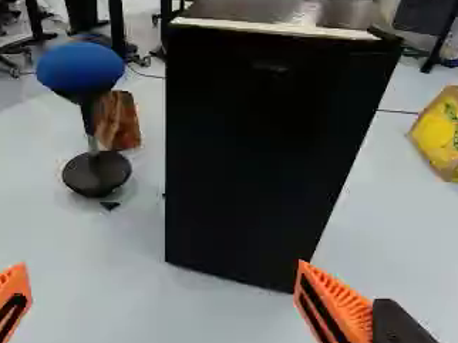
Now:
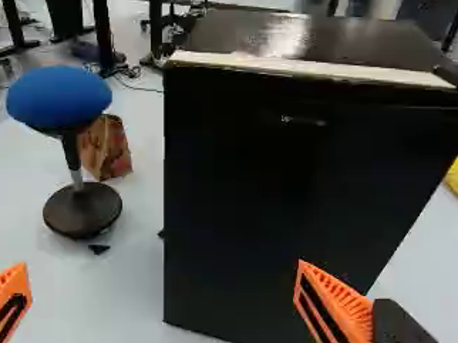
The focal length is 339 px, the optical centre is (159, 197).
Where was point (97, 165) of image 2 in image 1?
[109, 138]
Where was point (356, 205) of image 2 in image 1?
[312, 139]
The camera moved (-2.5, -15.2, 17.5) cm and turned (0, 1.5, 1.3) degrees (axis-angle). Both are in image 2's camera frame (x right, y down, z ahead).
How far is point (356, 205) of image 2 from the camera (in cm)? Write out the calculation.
Match in image 1: (312, 139)
Lens distortion: small
With the camera's turn undone = (312, 139) rotated by (0, -1.5, -1.3) degrees = (300, 136)
Disparity in y = 136 - 205 = -69 px
Pixels from centre = 136 - 197 = -61 px
Depth = (focal length * move down - pixels from centre * move ahead) / disparity = (339 * (-15.2) - (-61) * 17.5) / (-69) = (-5152.8 - (-1067.5)) / (-69) = -4085.3 / (-69) = 59.2 cm
